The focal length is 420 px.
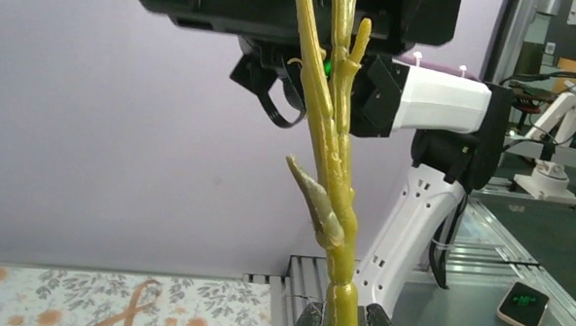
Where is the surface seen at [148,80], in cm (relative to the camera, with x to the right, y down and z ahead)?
(-21.6, -12.9, 69.0)

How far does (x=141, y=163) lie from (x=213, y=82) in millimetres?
188

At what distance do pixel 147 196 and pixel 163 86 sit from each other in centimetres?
20.0

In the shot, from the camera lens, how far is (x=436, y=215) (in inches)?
18.67

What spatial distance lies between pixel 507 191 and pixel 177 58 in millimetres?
1117

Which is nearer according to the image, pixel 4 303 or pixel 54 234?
pixel 4 303

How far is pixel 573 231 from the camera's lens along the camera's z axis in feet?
9.49

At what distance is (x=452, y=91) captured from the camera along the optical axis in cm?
38.0

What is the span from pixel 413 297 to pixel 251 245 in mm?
321

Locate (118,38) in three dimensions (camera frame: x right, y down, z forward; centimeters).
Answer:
(-25.1, -18.6, 66.5)

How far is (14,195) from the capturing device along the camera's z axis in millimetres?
755

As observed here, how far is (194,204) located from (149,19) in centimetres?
31.5

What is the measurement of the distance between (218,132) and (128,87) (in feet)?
0.50

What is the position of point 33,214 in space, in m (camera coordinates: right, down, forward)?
(-0.433, 0.089, 0.770)

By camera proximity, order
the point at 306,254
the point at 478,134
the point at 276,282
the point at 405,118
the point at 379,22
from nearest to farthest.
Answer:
the point at 379,22, the point at 405,118, the point at 478,134, the point at 276,282, the point at 306,254

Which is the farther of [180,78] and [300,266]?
[300,266]

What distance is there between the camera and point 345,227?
0.251 feet

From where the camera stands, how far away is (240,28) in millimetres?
163

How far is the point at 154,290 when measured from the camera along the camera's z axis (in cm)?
70.1

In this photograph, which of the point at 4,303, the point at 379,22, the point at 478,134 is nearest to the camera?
the point at 379,22

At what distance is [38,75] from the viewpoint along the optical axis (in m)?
0.68

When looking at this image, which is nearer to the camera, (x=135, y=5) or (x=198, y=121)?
(x=135, y=5)

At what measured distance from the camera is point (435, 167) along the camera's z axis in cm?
48.0
